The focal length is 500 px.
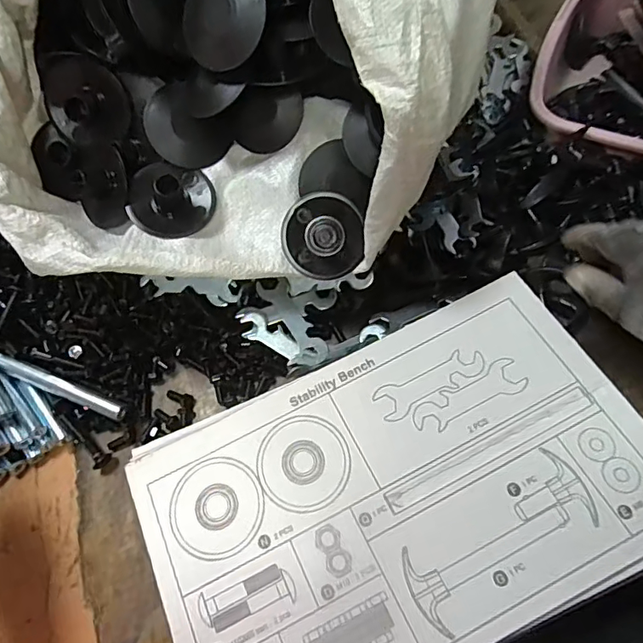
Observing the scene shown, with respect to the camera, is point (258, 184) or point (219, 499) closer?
point (219, 499)

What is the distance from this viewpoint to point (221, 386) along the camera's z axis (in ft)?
1.47

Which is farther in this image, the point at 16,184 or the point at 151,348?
the point at 151,348

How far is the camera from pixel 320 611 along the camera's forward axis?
0.34 metres

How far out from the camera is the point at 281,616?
0.34 m

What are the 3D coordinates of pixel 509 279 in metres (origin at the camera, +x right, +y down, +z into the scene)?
(0.166, -0.037, 0.443)

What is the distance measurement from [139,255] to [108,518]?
0.738 feet

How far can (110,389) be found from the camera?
1.467 ft

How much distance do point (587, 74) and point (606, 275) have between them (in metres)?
0.37

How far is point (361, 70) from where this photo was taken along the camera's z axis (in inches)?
12.57

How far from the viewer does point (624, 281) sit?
34.7cm

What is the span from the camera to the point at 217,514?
37.4cm

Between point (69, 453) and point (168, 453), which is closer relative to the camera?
point (168, 453)

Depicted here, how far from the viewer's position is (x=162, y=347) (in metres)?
0.46

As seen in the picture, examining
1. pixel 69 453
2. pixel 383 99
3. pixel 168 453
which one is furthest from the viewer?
pixel 69 453

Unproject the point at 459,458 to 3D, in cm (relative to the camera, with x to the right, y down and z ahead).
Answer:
(10.4, 10.4, 37.7)

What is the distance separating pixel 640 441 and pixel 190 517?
337mm

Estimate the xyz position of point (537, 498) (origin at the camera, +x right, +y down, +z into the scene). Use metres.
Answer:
(0.155, 0.127, 0.358)

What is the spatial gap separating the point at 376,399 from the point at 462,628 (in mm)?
166

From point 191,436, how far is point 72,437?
11.9 cm

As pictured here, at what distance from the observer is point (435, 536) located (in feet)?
1.16

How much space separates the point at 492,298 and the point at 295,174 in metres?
0.20

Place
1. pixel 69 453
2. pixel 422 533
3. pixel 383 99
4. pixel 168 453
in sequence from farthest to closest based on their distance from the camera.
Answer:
pixel 69 453, pixel 168 453, pixel 422 533, pixel 383 99
